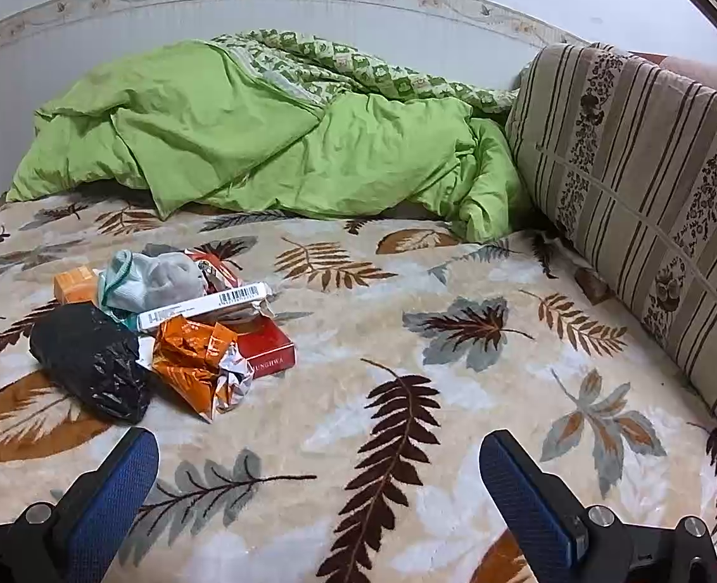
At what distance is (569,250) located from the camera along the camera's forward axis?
0.720 metres

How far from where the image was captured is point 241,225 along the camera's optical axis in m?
0.593

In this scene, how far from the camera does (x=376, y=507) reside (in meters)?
0.211

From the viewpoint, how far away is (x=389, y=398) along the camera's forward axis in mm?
303

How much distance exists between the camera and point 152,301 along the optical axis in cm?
29.7

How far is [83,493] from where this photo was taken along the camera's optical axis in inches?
2.46

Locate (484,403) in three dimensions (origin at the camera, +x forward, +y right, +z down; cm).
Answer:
(30.8, 10.8, 9.3)

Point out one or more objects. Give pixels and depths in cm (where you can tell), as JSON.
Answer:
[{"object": "white barcoded box", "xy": [206, 306], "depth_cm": 29.5}, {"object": "red cigarette pack", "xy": [271, 352], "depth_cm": 31.1}, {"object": "crumpled orange wrapper", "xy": [200, 365], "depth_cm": 25.0}, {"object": "striped cushion", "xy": [675, 235]}]

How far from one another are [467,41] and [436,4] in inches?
5.42

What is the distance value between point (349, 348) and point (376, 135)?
0.476 metres

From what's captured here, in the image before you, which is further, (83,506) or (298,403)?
(298,403)

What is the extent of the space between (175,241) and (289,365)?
1.012ft

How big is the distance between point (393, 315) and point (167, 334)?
9.52 inches

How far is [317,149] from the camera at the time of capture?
68.1 centimetres

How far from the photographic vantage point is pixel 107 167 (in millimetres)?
548

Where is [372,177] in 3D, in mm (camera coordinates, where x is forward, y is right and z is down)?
(669, 26, -201)

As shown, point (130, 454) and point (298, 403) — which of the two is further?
point (298, 403)

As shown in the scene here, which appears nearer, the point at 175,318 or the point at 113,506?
the point at 113,506
